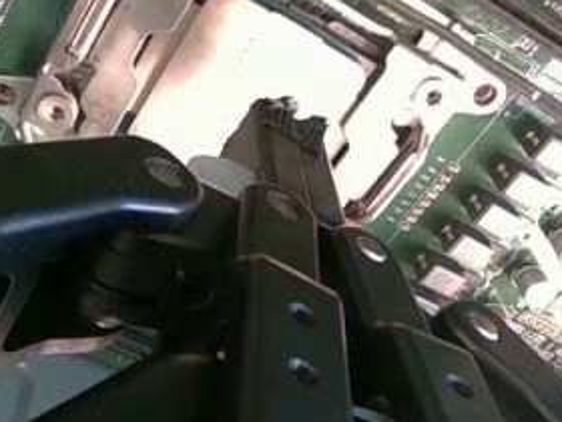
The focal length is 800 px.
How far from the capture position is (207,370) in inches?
3.47

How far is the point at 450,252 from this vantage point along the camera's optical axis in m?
0.199

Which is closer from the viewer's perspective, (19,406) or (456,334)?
(456,334)

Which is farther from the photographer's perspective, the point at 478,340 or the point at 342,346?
the point at 478,340

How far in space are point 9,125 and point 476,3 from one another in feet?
0.352

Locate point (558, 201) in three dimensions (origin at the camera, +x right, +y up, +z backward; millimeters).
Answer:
(68, 2, -201)

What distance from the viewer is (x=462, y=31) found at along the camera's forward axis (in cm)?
17.2

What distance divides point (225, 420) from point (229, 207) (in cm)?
5.0

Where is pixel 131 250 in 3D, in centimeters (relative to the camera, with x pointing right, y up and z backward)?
(-2.1, -0.5, -10.8)

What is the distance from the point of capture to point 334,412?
0.081 metres

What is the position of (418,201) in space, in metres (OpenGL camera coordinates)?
(0.033, 0.002, -0.199)

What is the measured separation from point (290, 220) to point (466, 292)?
105mm

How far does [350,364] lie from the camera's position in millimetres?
108

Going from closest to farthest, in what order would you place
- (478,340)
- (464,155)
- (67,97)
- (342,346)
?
(342,346), (478,340), (67,97), (464,155)

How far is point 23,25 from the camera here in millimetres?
168

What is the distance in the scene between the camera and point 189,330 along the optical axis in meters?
0.105

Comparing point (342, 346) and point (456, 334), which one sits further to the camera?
point (456, 334)

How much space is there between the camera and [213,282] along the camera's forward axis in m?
0.108

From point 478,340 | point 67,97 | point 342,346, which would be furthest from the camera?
point 67,97

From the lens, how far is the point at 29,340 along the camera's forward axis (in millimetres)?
107

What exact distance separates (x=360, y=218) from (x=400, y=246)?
1.9 centimetres

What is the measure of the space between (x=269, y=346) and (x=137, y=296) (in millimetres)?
30
